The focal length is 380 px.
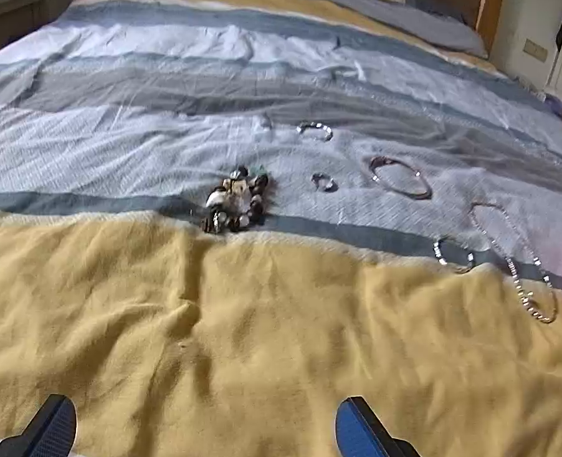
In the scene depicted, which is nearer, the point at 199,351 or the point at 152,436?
the point at 152,436

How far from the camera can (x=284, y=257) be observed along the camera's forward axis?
0.268m

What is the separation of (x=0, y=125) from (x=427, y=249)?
480 millimetres

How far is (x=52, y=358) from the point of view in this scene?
0.173 metres

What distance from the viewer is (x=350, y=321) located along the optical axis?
0.234 m

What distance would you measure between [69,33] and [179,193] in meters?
0.802

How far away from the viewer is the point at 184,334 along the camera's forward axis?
0.204 metres

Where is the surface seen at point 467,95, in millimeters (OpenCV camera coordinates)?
(454, -329, 808)

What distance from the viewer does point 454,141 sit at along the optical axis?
0.527 m

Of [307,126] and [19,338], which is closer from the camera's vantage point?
[19,338]

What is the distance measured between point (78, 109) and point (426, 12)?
5.436ft

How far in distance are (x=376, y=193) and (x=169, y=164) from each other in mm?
189

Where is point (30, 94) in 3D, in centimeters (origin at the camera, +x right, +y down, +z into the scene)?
(-34.3, -21.2, 44.5)

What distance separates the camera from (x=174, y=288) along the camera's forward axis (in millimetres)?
226

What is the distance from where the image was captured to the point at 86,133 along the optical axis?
0.366 metres

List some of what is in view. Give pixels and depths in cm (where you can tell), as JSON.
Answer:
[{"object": "bed", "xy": [134, 271], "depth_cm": 23.1}, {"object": "chain necklace", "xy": [514, 257]}]

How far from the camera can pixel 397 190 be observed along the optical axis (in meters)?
0.374

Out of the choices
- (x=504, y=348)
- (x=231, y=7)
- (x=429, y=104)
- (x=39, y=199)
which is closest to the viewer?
(x=504, y=348)
